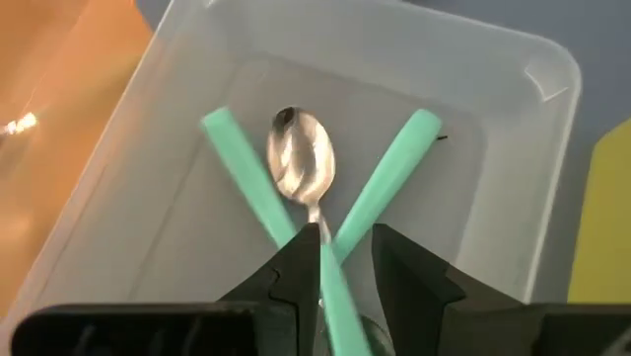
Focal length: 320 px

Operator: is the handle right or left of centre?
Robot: right
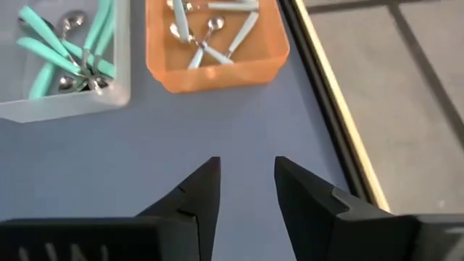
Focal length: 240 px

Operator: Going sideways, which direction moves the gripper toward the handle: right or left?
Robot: left
